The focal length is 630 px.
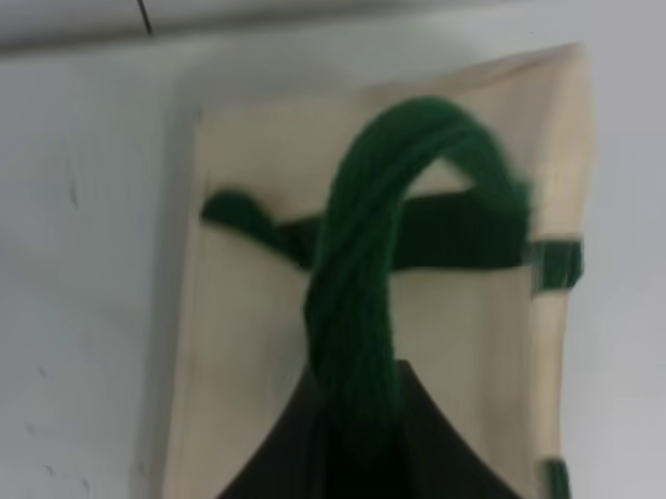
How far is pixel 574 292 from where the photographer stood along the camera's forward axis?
0.431 metres

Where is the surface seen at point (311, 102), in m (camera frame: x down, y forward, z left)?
(-0.101, 0.421, 0.018)

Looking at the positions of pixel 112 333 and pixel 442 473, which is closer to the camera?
pixel 442 473

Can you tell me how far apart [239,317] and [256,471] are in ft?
1.056

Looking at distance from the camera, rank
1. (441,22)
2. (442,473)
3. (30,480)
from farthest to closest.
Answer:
(441,22)
(30,480)
(442,473)

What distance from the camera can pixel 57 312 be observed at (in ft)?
1.283

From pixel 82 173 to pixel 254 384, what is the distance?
6.82 inches

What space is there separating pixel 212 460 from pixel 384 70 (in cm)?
27.8

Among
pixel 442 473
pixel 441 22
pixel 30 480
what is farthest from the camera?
pixel 441 22

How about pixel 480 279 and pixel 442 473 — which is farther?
pixel 480 279

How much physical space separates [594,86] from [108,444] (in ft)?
1.317

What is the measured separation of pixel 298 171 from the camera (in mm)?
412

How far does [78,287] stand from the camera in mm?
394

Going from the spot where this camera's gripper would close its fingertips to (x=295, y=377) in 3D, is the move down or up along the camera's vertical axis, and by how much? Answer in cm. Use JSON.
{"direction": "down", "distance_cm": 4.8}

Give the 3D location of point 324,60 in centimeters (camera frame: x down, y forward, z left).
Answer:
(-13.1, 43.1, 1.0)

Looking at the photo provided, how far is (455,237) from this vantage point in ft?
1.315

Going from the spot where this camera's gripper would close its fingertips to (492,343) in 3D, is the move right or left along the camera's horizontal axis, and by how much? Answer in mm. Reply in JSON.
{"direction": "right", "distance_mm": 93}

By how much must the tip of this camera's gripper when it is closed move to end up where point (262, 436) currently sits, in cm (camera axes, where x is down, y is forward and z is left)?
(8.3, 26.8, 5.0)

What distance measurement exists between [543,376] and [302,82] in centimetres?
24.8

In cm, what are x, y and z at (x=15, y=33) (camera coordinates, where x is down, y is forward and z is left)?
(-14.3, 41.3, 21.0)

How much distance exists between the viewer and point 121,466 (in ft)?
1.257

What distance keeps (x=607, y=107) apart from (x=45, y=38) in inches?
15.23

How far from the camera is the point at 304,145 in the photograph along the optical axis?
414mm

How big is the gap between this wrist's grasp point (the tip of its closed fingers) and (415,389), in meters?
0.019

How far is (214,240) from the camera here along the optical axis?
40.6 cm

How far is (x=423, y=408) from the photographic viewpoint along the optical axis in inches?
3.97
